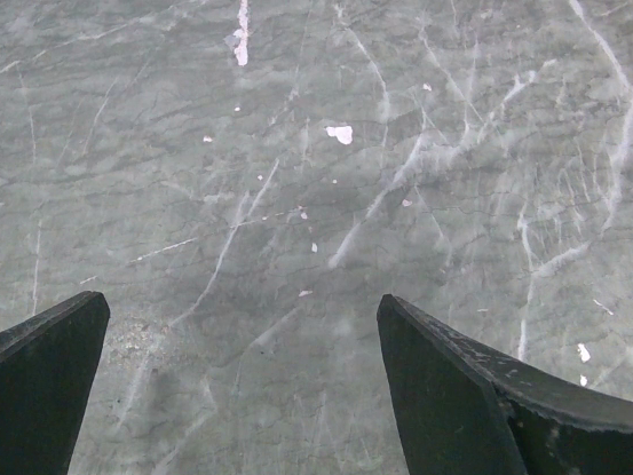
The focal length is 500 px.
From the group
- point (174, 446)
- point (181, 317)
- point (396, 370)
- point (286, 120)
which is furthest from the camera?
point (286, 120)

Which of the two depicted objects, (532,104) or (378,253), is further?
(532,104)

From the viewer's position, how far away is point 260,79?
251 millimetres

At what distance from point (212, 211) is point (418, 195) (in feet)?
0.30

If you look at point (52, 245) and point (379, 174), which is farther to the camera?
point (379, 174)

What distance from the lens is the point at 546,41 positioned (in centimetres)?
27.7

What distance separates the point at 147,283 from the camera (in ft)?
0.64

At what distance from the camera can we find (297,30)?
0.27m

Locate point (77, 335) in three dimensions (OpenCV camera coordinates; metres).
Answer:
(-0.063, 0.026, 0.124)

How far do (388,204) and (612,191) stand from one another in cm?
10.1

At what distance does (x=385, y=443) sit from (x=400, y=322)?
0.229ft

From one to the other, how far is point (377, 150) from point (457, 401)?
6.22 inches

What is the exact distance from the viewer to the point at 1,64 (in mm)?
244

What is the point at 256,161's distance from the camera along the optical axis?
22.7 cm

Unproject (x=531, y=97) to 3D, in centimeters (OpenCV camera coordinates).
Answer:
(10.5, -6.9, 25.7)

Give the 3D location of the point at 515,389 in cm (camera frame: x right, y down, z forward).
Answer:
(3.1, 2.4, 8.1)

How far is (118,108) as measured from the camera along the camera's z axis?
0.773 ft

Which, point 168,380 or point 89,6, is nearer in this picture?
point 168,380

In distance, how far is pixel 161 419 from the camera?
0.565 feet

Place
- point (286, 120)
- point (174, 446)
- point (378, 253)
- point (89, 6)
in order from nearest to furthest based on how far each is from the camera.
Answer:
point (174, 446) < point (378, 253) < point (286, 120) < point (89, 6)

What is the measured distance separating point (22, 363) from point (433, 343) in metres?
0.09

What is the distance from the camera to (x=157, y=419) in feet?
0.56

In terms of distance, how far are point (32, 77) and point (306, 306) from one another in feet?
0.61
